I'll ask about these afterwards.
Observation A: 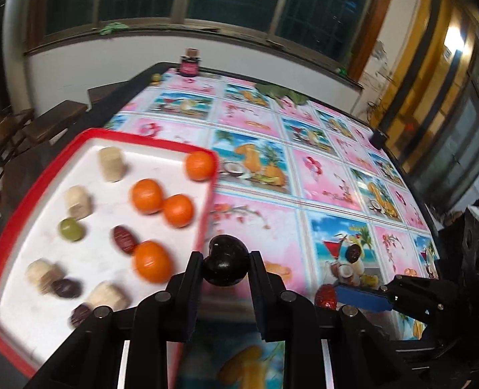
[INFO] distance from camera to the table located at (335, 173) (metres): 0.376
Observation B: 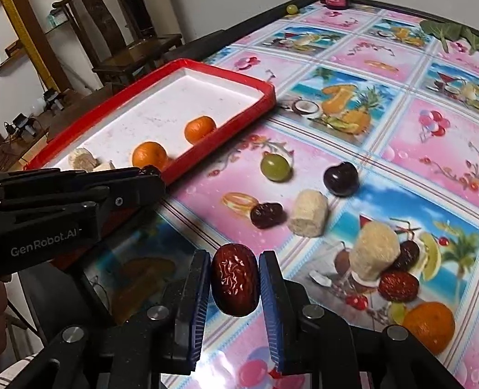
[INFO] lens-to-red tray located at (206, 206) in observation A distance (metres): 0.207
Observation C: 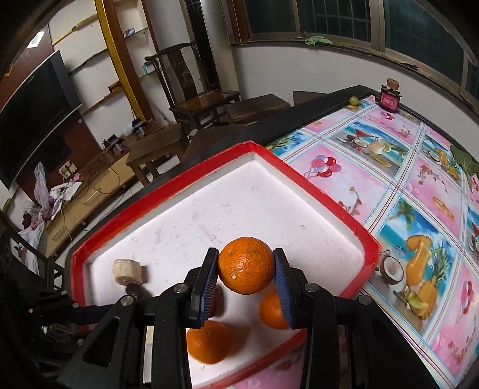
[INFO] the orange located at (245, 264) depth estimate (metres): 0.100
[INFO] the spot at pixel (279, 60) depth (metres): 1.179
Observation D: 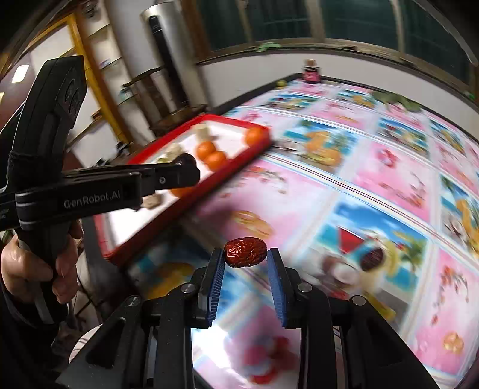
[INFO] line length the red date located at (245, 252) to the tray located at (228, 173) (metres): 0.149
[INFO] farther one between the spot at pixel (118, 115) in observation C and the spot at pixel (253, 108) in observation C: spot at pixel (118, 115) in observation C
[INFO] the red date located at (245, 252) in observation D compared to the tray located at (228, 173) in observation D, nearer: red date
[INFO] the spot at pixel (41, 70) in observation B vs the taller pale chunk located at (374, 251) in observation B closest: taller pale chunk located at (374, 251) in observation B
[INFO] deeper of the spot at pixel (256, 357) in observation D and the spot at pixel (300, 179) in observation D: spot at pixel (300, 179) in observation D
